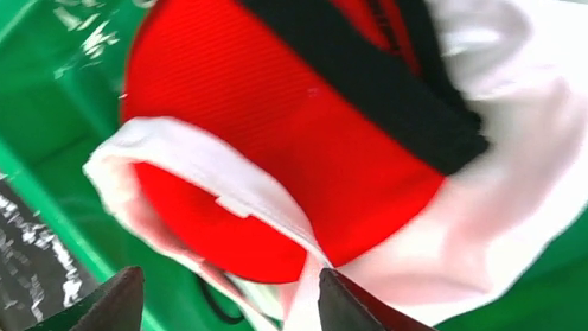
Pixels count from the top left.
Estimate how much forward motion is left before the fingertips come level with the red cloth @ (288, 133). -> 4.2 centimeters.
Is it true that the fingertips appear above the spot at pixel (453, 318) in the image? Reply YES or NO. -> YES.
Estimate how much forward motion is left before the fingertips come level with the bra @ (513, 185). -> 2.1 centimeters.
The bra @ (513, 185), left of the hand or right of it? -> Right.
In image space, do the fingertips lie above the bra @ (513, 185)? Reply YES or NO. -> NO.
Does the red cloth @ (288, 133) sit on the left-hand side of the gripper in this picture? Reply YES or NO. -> NO.
